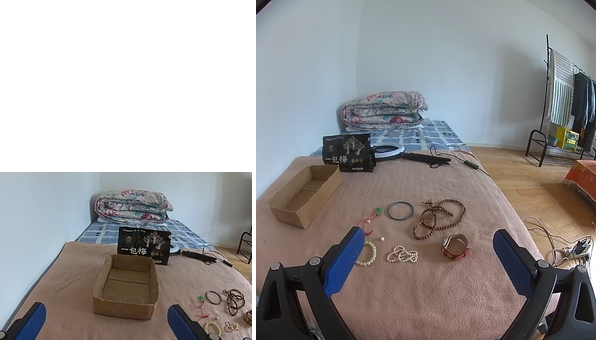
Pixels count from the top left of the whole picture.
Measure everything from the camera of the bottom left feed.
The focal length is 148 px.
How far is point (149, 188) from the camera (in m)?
1.602
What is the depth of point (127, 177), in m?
1.571
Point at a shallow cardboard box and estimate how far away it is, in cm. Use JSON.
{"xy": [125, 290], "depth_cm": 47.6}
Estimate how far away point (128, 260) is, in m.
0.574
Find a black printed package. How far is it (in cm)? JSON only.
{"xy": [143, 245], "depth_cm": 63.2}
